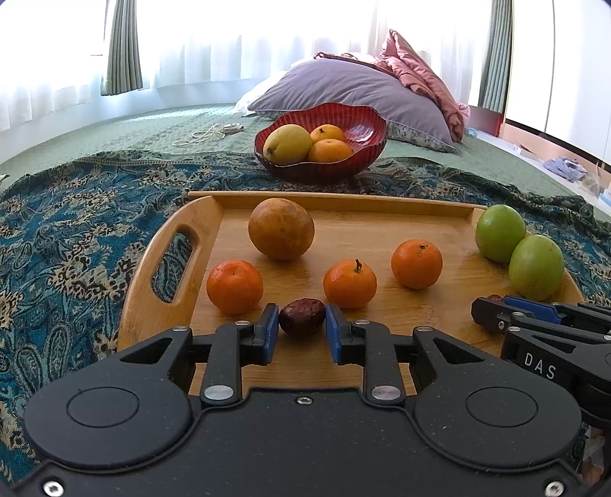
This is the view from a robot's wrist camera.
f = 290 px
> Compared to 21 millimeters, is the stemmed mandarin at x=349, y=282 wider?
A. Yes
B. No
A. Yes
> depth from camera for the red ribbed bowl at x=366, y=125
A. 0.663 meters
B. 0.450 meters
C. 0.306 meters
B. 0.450 meters
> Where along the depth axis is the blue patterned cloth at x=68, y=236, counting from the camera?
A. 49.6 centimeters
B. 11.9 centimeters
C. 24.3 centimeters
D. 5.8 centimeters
C. 24.3 centimeters
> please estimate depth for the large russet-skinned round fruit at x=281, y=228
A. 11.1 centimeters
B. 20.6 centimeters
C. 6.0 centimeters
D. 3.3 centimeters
B. 20.6 centimeters
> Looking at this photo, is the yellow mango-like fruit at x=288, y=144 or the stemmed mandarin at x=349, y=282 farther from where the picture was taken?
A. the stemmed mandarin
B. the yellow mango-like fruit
B. the yellow mango-like fruit
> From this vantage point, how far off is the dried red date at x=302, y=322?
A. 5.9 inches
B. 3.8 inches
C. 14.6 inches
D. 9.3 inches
A. 5.9 inches
